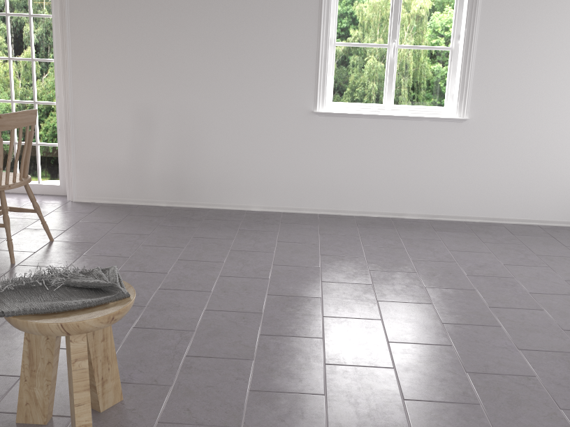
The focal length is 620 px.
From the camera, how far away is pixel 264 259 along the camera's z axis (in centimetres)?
402

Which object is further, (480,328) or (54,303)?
(480,328)

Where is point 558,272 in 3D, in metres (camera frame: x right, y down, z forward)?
(1.77, 0.38, 4.01)

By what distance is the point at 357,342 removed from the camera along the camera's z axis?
2.91m

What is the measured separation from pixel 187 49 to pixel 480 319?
3.11 m

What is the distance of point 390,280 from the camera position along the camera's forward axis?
12.2 ft

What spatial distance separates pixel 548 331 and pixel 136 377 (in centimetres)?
202

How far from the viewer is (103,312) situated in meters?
1.98

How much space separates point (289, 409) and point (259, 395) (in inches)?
5.7

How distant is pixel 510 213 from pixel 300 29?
2.30 m

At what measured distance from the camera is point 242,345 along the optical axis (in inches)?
112

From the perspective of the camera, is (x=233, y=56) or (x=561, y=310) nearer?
(x=561, y=310)

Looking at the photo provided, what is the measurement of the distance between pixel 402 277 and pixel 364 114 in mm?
1663

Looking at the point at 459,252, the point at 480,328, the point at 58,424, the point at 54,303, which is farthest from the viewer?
the point at 459,252

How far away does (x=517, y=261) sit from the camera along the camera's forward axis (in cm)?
420

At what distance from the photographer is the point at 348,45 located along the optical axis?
507 centimetres

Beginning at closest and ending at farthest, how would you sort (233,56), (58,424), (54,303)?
1. (54,303)
2. (58,424)
3. (233,56)

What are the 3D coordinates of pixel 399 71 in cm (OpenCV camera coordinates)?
(95, -118, 512)

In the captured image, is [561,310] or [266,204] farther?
[266,204]

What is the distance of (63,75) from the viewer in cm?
506

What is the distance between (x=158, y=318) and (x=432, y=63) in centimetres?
325

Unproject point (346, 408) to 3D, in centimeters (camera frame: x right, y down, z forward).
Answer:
(23, 74, 236)

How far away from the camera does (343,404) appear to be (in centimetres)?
239
